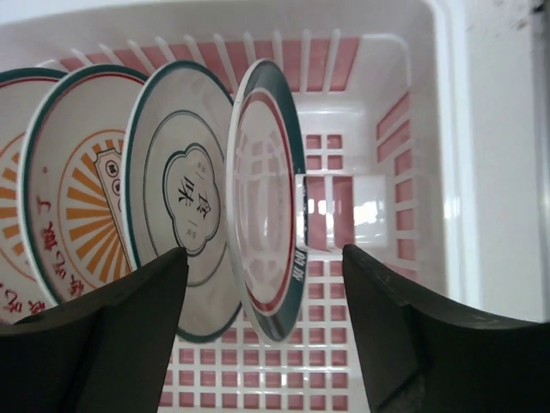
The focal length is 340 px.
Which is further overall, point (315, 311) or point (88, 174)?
point (315, 311)

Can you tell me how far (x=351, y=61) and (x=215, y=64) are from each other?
0.10 m

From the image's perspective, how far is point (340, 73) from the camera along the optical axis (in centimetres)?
27.4

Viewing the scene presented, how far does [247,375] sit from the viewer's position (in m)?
0.30

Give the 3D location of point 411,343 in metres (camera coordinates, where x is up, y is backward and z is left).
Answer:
(-0.030, -0.074, -0.030)

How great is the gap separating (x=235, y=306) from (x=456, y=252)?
0.16 m

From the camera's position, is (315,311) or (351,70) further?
(315,311)

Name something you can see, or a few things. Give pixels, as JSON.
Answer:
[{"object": "end plate", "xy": [257, 155]}]

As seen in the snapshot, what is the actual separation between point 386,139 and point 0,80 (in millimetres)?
257

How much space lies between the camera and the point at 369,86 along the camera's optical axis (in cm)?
28.0

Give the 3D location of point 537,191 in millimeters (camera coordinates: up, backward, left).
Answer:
(18, -337, -262)

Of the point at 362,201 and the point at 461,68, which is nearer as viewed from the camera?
the point at 461,68

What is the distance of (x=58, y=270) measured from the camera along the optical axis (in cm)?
17.1

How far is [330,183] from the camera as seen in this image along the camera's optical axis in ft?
1.02

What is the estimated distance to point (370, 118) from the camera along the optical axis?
1.006ft

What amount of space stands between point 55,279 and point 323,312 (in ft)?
0.71

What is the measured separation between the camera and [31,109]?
0.683ft

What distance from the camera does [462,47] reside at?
0.19 meters
